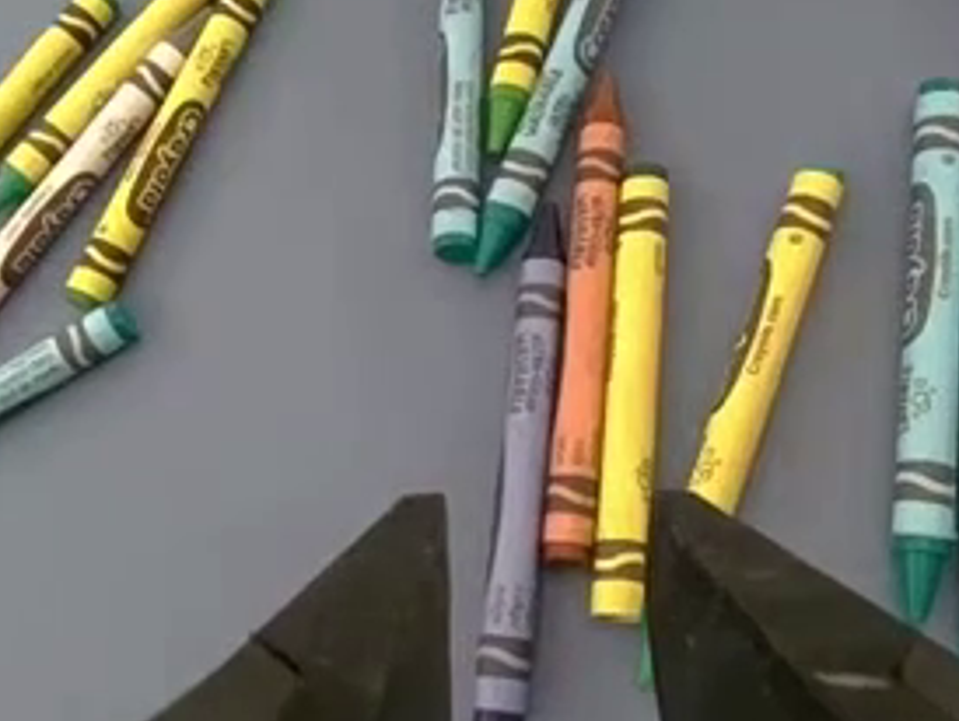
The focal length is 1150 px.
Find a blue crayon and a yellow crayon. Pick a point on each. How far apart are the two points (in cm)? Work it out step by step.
Blue crayon: at (579, 40), depth ≈ 21.6 cm
Yellow crayon: at (642, 211), depth ≈ 19.9 cm
Gap in the image plane ≈ 3.6 cm
Depth gap = 21.6 - 19.9 = 1.7 cm
Total distance = √(gap in the image plane² + depth gap²) = √(3.6² + 1.7²) = 4.0 cm
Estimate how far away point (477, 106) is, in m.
0.217
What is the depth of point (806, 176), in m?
0.194
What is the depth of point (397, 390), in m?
0.205
